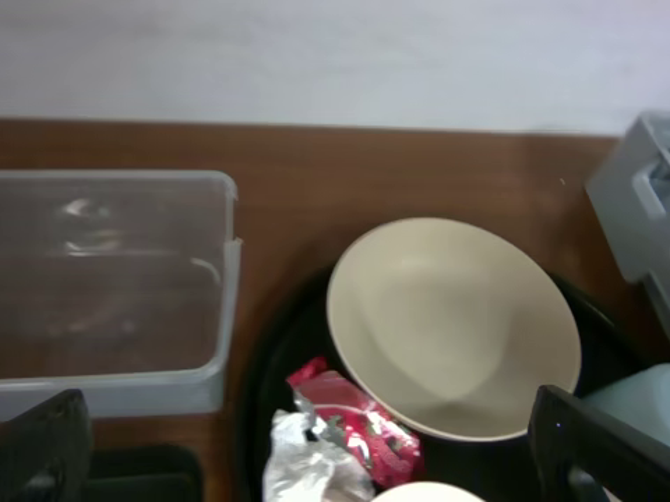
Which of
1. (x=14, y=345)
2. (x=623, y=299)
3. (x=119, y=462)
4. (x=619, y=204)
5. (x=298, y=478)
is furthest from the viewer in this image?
(x=619, y=204)

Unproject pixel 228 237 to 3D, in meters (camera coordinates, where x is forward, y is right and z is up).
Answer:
(0.344, -0.082, 0.010)

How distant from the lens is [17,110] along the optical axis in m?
0.557

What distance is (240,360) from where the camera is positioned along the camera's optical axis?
384 mm

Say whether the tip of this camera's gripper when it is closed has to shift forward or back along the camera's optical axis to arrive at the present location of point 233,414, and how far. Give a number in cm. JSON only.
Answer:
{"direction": "forward", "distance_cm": 24.6}

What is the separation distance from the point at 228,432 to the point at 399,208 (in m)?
0.301

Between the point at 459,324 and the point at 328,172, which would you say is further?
the point at 328,172

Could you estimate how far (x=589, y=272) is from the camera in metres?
0.483

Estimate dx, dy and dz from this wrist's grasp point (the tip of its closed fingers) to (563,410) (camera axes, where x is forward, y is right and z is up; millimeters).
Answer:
(-9, 48, 4)

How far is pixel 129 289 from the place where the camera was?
414mm

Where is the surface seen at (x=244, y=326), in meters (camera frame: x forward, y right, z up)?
(0.404, -0.081, -0.068)

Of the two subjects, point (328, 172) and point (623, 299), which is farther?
point (328, 172)

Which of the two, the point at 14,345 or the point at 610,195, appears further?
the point at 610,195

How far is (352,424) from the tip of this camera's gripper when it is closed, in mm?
238

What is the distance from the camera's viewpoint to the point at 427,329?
418 millimetres

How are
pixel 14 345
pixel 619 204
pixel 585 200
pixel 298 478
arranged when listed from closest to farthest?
pixel 298 478
pixel 14 345
pixel 619 204
pixel 585 200

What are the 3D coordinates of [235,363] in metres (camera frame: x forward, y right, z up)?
(0.381, -0.085, -0.095)

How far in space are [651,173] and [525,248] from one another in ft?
0.471

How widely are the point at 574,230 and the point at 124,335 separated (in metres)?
0.482

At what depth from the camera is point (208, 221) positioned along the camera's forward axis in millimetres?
415

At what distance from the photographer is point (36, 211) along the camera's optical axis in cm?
39.7

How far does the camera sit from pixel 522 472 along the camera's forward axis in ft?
1.134

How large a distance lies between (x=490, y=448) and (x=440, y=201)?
0.905 ft

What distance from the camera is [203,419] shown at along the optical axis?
347 millimetres

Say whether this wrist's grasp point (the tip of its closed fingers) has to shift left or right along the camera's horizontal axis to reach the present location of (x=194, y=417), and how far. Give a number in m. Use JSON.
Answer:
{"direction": "left", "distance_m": 0.104}

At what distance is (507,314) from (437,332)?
0.069 meters

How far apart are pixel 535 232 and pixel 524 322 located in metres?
0.141
